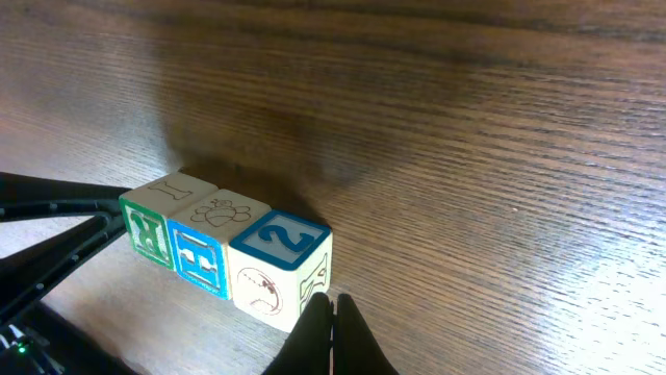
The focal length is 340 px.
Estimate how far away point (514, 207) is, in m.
0.097
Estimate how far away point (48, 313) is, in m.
0.395
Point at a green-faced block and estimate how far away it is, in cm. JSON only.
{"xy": [156, 201], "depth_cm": 14.0}
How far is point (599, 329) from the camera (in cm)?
9.8
